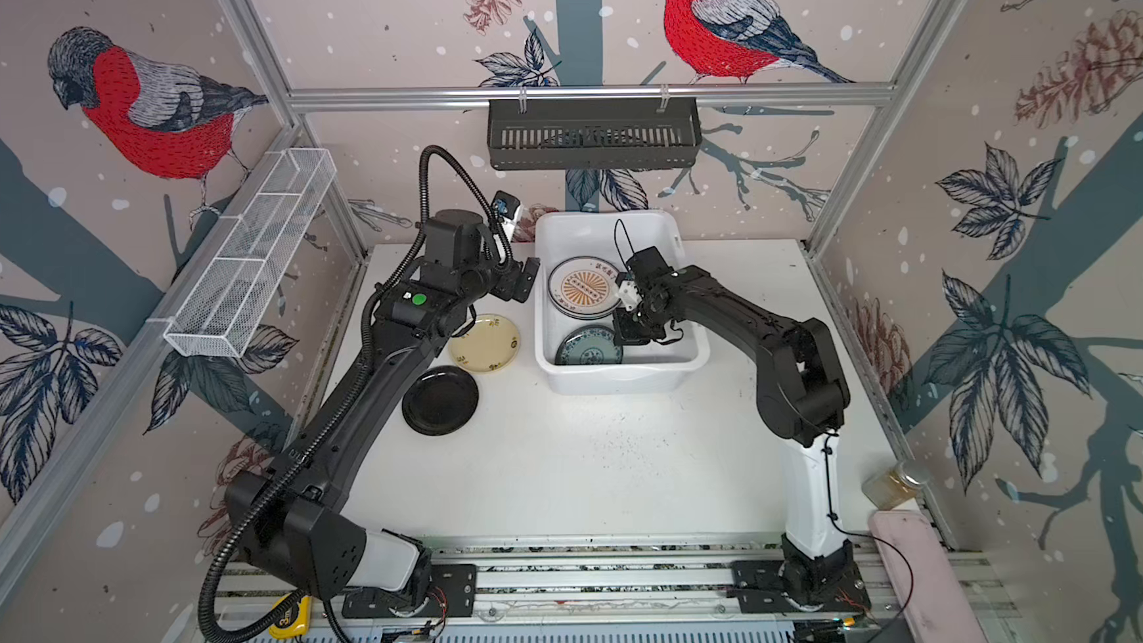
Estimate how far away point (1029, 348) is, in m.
0.68
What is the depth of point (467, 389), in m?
0.96
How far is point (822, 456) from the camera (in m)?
0.59
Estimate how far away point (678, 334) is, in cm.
83.7
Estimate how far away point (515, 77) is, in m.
0.95
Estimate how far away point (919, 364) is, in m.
0.90
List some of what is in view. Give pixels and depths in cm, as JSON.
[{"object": "white wire mesh shelf", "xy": [212, 320], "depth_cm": 70.6}, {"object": "black hanging wire basket", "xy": [551, 134], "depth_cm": 108.0}]
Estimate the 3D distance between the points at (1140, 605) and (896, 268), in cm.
56.1
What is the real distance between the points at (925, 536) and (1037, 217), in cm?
51.7
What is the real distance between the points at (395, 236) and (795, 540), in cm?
107.6
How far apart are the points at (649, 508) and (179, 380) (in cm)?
77.6
